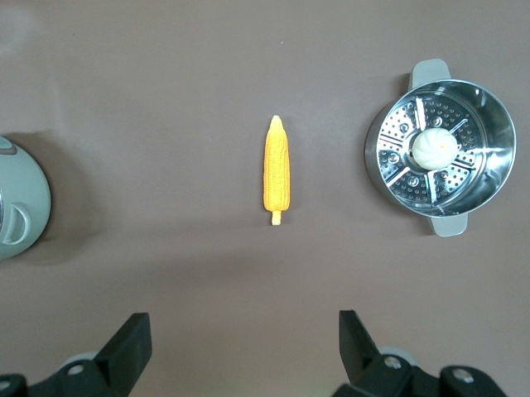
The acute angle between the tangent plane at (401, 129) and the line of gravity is 88°.
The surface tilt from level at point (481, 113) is 72°.
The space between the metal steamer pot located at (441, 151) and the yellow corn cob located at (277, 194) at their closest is 14.1 centimetres.
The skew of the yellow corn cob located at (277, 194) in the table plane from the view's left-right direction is 90°.
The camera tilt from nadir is 7°.
